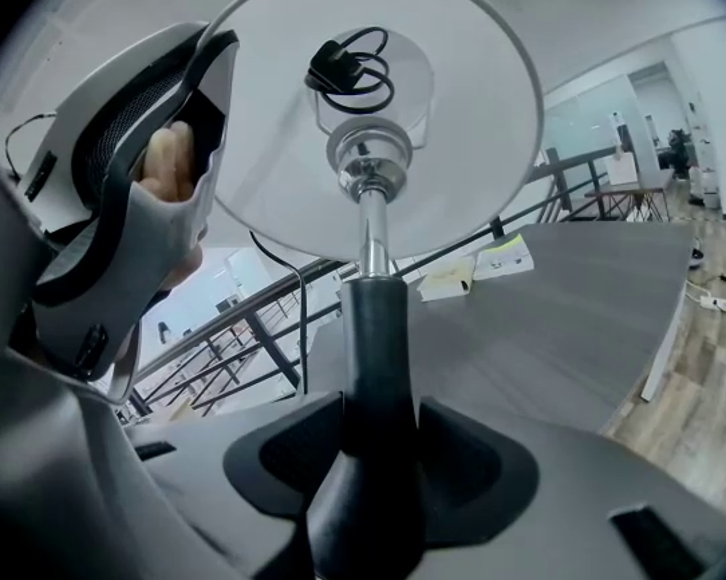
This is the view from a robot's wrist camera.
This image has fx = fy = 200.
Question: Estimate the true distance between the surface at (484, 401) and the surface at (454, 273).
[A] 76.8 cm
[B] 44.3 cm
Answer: B

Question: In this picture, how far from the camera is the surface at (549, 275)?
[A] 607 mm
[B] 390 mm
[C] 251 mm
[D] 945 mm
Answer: B

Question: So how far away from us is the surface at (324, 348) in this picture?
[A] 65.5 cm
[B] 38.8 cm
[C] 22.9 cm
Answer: A

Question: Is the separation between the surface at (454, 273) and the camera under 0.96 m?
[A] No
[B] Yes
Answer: B

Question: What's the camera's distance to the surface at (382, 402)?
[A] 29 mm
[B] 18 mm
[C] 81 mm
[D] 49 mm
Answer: C

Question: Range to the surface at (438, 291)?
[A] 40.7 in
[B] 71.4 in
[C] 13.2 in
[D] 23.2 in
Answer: D

